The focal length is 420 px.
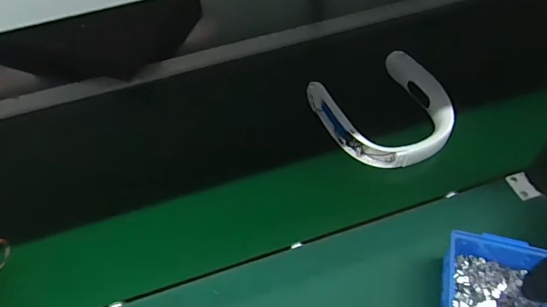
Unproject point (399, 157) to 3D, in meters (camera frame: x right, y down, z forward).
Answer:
(0.191, 0.006, 0.629)

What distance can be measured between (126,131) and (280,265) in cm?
51.1

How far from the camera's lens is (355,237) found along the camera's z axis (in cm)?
56.8

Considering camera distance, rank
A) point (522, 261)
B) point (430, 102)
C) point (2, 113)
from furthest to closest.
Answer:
point (2, 113) > point (430, 102) > point (522, 261)

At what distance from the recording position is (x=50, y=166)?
0.859 m

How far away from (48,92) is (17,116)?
77mm

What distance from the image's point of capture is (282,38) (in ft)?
2.838

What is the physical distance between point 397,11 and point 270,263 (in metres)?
0.624

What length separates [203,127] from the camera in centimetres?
90.1

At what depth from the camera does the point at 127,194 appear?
890 millimetres

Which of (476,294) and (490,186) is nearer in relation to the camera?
(476,294)

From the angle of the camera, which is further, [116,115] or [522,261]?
[116,115]

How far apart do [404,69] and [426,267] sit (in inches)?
14.43

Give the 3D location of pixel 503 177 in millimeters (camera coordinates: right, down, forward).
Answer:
(349, 37, 628)

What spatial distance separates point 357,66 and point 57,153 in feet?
2.087

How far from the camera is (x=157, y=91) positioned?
885 millimetres

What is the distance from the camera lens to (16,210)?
0.844m

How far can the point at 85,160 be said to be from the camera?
34.41 inches

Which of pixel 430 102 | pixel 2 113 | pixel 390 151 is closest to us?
pixel 390 151

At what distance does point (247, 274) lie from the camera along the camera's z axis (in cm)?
53.6

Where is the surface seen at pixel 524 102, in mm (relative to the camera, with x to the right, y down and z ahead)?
(423, -86, 700)

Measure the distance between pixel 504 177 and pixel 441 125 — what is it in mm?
119

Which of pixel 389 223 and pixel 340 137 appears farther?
pixel 340 137
